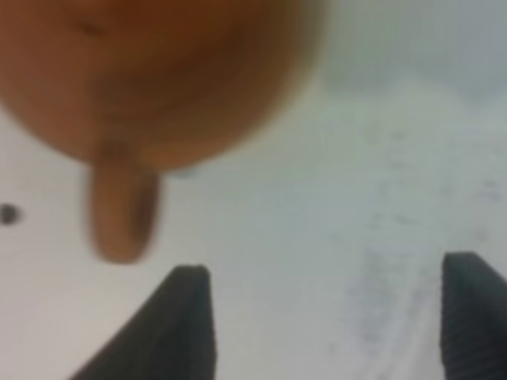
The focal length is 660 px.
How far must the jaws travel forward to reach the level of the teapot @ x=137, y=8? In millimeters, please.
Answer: I'd say 100 mm.
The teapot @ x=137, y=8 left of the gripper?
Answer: Yep.
